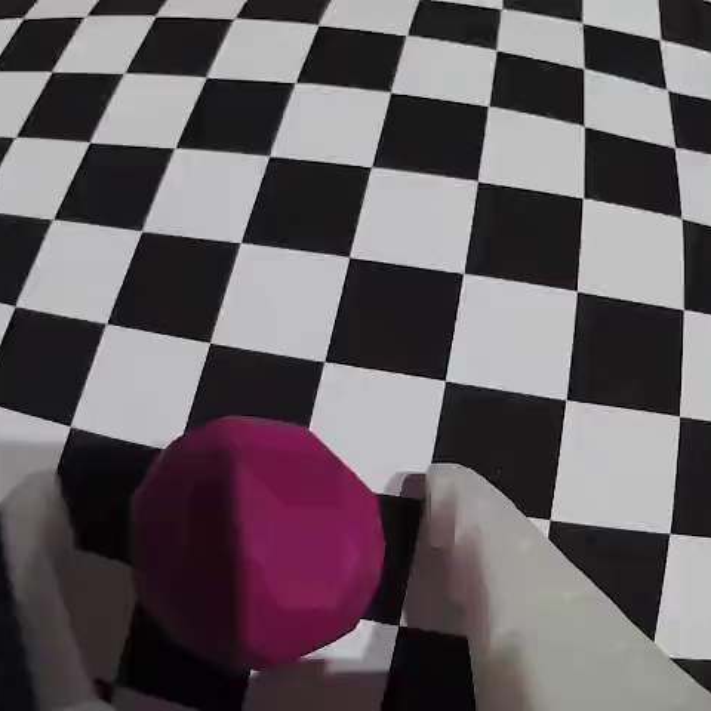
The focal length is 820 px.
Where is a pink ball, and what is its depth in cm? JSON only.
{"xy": [259, 532], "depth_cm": 9.1}
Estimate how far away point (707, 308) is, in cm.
13.4
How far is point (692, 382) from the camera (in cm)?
12.8
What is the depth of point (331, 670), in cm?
11.2
